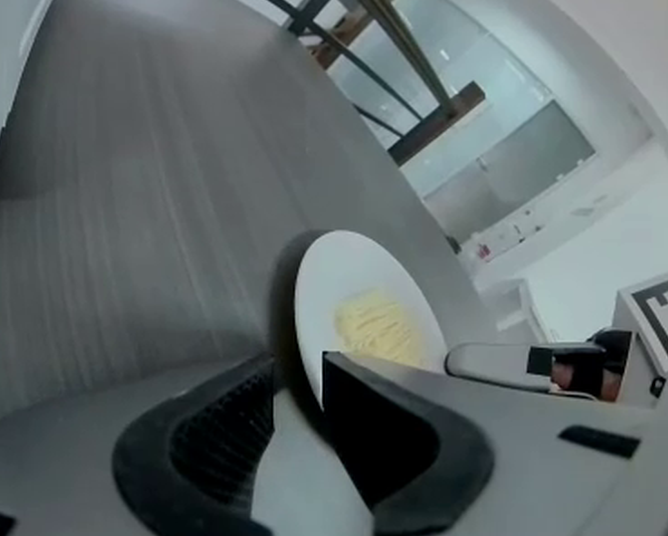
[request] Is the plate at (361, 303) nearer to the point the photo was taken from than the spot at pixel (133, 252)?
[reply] Nope
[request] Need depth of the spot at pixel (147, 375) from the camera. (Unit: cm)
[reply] The spot at pixel (147, 375) sits about 8.4 centimetres away.
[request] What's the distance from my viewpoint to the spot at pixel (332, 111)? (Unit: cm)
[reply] That's 39.3 centimetres.
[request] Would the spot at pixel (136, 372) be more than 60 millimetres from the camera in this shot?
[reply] Yep
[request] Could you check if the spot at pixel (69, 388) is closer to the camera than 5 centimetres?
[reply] Nope
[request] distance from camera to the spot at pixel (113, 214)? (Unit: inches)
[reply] The camera is 3.8 inches from the spot at pixel (113, 214).
